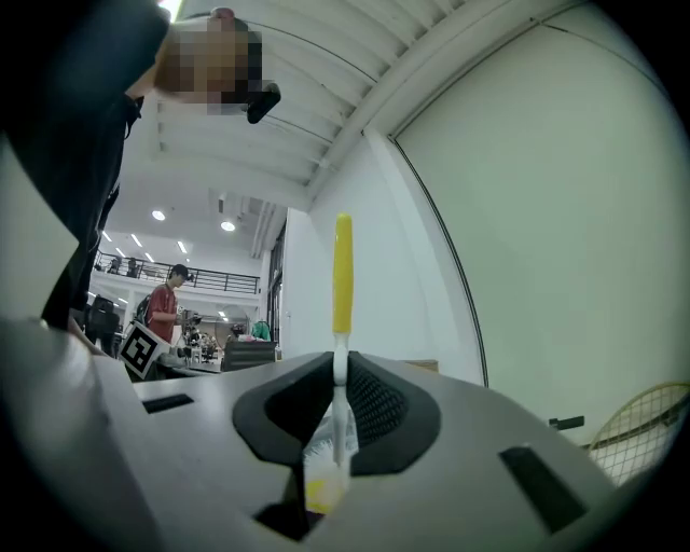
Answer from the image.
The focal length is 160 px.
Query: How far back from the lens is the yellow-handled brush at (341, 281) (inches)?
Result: About 4.3in.
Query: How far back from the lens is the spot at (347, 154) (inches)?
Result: About 54.0in.
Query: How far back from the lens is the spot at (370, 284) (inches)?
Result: About 36.3in.
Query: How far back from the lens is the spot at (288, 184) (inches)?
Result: About 69.1in.
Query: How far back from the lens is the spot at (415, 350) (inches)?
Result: About 24.4in.
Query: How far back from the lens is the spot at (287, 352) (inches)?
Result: About 80.0in.
